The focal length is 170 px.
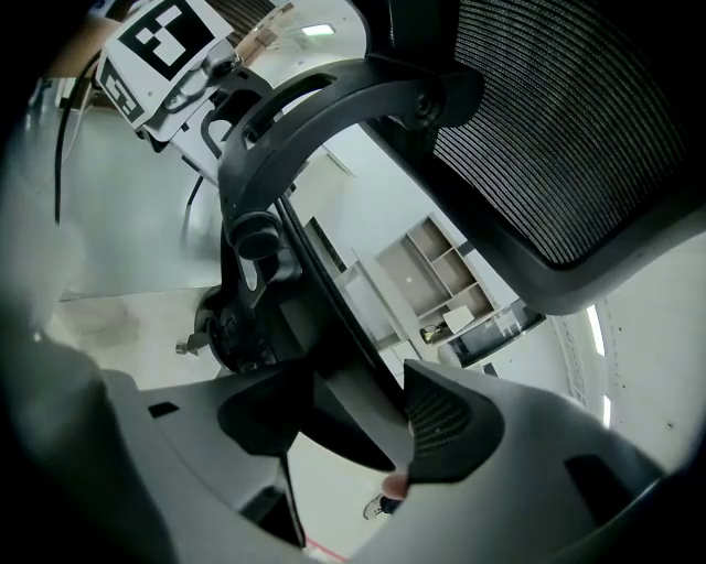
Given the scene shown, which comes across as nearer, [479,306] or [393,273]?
[479,306]

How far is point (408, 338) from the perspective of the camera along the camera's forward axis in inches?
39.21

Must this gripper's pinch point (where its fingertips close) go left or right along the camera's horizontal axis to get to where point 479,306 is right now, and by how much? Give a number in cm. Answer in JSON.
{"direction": "right", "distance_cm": 95.1}

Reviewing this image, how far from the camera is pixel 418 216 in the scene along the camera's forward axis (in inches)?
49.09

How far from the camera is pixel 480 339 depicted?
337.0 cm

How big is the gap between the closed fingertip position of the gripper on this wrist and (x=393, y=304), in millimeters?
1012

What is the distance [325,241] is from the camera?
1.71 meters

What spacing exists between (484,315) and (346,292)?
3.837 feet

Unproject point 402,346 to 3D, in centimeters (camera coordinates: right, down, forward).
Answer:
(30.4, 42.9, 101.9)

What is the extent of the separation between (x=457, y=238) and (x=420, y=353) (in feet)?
2.86

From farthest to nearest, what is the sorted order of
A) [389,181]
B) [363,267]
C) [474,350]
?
[474,350], [389,181], [363,267]

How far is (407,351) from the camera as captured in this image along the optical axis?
100.6cm

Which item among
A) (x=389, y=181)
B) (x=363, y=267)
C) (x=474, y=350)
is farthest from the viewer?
(x=474, y=350)

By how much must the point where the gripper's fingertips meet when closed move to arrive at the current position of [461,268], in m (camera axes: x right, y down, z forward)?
(0.809, -0.146, 1.023)

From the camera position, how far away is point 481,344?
3356 mm

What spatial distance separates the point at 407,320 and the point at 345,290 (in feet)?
2.17

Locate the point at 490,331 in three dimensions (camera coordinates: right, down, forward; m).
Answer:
(3.215, 1.203, 3.238)

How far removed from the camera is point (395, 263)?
55.18 inches

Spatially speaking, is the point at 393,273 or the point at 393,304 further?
the point at 393,273

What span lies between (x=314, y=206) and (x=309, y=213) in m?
0.08

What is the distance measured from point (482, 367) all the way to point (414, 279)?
3693 millimetres

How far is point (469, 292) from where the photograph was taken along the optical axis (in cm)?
110.4

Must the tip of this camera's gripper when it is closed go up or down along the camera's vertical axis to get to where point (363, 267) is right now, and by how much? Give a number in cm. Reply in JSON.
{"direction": "up", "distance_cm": 14.0}

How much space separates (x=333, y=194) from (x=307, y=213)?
0.977ft

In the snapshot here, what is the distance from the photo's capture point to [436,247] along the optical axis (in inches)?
47.71

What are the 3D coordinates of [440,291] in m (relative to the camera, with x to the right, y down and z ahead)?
(0.676, 0.085, 1.231)

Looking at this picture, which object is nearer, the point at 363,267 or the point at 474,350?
the point at 363,267
